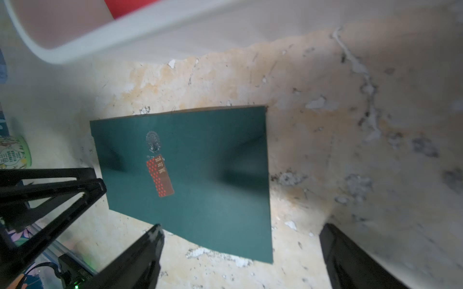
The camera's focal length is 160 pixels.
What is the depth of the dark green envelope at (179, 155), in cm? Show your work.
Physical size ≈ 11.3 cm
Endpoints: (177, 111), (183, 237)
Apparent size = √((183 − 177)² + (237 − 111)²) = 126 px
Distance from the camera = focal length × physical size / apparent size = 160 × 11.3 / 126 = 14.3 cm
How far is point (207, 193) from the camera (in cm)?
13.5
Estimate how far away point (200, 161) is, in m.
0.13
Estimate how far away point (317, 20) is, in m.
0.08
